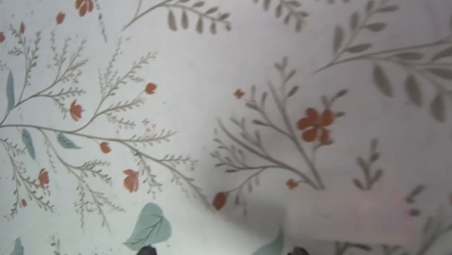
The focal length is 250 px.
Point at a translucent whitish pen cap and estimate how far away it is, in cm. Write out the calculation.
Position in the image: (344, 214)
Opposite edges: (348, 241), (352, 184)
Size in pixels = sqrt((352 - 348)^2 + (241 - 184)^2) = 57 px
Physical size: about 1.9 cm
Distance from the camera = focal length * physical size / size in pixels = 250 * 1.9 / 57 = 8.3 cm
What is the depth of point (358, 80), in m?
0.088
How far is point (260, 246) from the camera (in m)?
0.105
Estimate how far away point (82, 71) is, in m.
0.148
